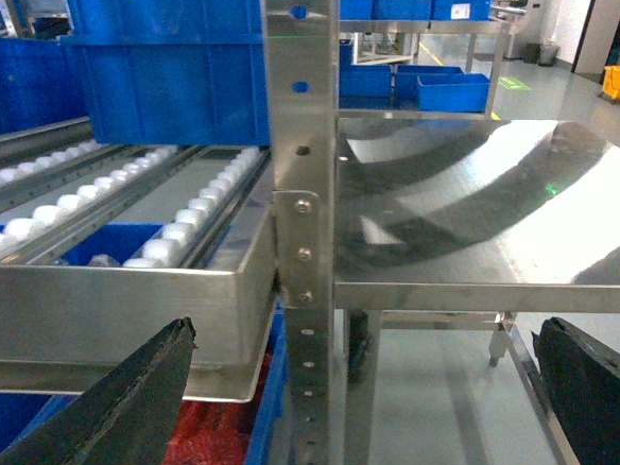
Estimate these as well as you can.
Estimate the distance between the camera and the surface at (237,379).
0.291 m
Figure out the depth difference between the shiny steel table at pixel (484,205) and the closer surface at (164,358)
0.518 m
